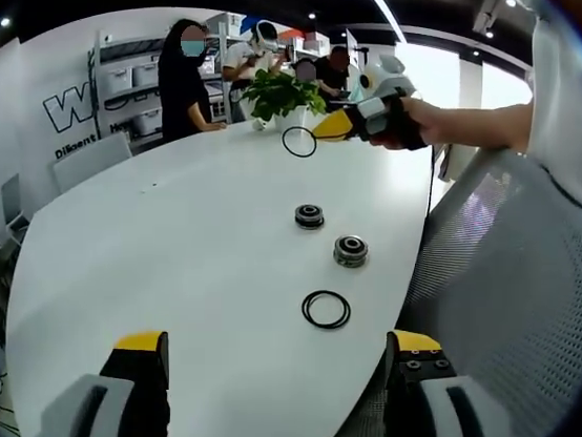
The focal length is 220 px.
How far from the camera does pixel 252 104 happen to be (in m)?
0.86

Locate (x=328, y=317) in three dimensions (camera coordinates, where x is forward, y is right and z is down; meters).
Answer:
(0.194, 0.036, 0.094)

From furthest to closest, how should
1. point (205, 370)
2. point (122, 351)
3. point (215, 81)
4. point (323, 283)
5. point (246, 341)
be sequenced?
point (215, 81) → point (323, 283) → point (246, 341) → point (205, 370) → point (122, 351)

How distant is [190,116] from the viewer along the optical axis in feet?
3.61

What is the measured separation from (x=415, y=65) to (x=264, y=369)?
548.7 cm

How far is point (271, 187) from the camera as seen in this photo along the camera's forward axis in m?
0.44

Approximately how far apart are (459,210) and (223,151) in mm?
694

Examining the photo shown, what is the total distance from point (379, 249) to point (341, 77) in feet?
6.92

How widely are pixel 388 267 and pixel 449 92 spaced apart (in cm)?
515.8

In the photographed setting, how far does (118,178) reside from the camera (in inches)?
23.95

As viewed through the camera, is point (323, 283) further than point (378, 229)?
No

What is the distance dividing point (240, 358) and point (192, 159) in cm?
66.4

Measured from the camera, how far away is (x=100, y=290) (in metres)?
0.20

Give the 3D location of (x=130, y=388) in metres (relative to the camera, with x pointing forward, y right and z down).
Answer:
(0.044, -0.056, 0.058)

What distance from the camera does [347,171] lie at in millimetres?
518

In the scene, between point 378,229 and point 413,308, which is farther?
point 378,229

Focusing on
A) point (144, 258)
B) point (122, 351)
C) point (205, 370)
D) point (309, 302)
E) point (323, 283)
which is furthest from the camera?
point (144, 258)

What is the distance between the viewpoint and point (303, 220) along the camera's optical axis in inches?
12.27

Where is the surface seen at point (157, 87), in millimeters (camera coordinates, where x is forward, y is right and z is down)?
(1690, -1357, -1389)

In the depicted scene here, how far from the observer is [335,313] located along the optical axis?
19.7cm

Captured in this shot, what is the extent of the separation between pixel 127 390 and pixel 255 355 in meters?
0.13

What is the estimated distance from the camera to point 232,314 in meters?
0.20

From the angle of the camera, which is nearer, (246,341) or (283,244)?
(246,341)
